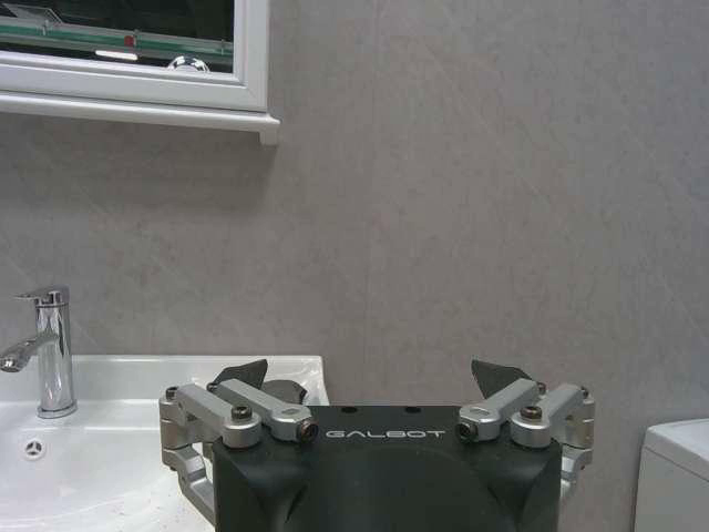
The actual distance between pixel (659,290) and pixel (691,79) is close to forty-three centimetres.
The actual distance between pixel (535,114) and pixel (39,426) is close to ninety-five centimetres.
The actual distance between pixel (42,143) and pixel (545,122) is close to eighty-six centimetres.
